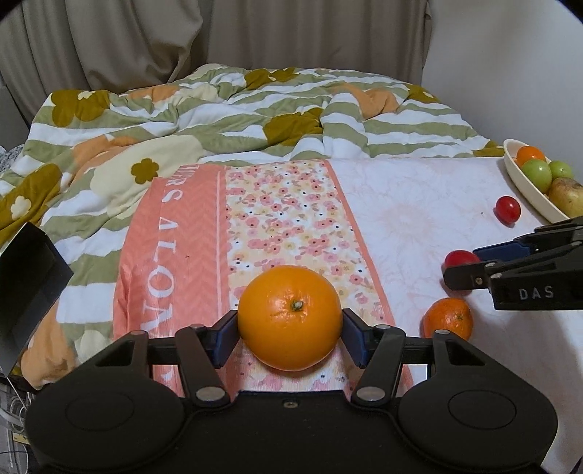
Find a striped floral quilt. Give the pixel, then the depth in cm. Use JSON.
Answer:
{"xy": [219, 109], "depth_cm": 68.4}

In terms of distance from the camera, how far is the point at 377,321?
175mm

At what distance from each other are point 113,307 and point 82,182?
1.827ft

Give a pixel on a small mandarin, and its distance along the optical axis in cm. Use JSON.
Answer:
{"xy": [448, 317], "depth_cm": 14.6}

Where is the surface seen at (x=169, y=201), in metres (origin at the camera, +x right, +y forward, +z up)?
(-0.110, 0.225, 0.048)

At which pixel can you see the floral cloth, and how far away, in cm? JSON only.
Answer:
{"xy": [288, 204], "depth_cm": 23.7}

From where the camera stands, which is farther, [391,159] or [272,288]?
[391,159]

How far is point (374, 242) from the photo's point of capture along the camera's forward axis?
0.705ft

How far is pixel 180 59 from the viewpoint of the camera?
2.857 ft

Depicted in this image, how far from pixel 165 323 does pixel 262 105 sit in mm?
773

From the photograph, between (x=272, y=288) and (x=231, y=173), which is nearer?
(x=272, y=288)

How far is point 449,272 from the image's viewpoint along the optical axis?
0.177 m

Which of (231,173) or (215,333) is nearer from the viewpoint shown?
(215,333)

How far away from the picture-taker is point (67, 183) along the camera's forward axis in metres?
0.533

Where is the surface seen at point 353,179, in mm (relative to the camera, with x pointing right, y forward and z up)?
(62, 261, 75)

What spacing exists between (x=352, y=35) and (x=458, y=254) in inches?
54.38

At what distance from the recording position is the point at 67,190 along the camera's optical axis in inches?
20.17

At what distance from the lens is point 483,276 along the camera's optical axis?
0.144 m

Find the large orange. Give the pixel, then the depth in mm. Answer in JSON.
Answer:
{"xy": [290, 317], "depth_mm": 123}

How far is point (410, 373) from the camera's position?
0.499 ft

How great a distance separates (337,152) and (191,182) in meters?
0.378
